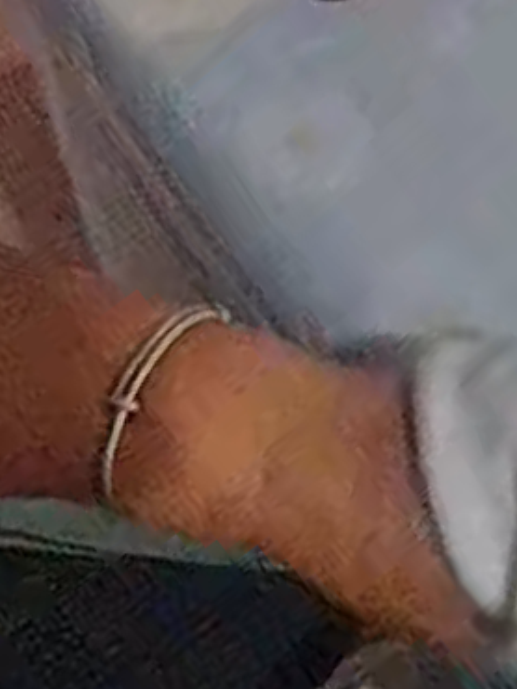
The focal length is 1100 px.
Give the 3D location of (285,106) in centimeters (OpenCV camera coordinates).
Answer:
(1.0, -8.3, 39.5)

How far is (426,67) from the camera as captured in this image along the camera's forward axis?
40.9 centimetres

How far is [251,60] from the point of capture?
408mm

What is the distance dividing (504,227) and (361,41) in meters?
0.098

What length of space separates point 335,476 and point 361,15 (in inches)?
8.62

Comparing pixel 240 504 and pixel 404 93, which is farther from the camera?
pixel 404 93

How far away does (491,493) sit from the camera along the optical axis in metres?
0.251

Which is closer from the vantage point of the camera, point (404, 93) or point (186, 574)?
point (186, 574)

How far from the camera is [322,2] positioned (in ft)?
1.403

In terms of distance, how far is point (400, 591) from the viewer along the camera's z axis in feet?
0.885

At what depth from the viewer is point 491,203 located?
37.6cm

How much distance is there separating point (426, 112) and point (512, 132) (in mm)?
31

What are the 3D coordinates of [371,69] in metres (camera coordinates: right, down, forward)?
(0.042, -0.101, 0.410)

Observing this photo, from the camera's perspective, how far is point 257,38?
1.357ft

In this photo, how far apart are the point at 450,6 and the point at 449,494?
0.781ft

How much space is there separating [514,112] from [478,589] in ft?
0.659

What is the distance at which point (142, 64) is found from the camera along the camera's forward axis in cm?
39.7

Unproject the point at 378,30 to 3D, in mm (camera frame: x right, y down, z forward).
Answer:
(46, -118, 422)

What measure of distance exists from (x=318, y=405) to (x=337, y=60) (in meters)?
0.178

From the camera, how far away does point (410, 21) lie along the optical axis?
424 mm
